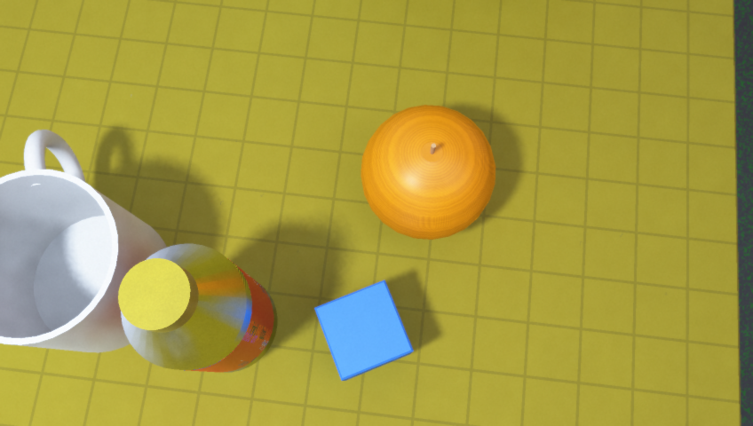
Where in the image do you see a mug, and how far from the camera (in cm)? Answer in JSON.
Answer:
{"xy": [64, 255], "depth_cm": 41.8}

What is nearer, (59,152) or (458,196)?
(458,196)

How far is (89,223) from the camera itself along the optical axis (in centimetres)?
42.3

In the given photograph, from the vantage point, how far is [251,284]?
346 mm

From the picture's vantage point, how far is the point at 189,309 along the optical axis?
27.9 centimetres

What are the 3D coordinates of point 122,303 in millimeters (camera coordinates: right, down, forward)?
(-105, 38, 275)

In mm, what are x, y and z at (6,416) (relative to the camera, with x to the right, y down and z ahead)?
(-222, 122, 398)

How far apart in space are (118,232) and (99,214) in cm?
9.7

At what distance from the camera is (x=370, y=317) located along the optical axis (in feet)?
1.210

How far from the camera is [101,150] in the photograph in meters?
0.440

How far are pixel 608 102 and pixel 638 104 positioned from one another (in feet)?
0.064

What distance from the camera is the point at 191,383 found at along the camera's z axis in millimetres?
402

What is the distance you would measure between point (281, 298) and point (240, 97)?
140 millimetres

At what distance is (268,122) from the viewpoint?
44.3 cm

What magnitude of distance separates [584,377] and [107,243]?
307 millimetres

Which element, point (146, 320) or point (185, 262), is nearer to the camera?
point (146, 320)

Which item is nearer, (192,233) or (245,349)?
(245,349)

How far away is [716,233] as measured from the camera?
0.422 m
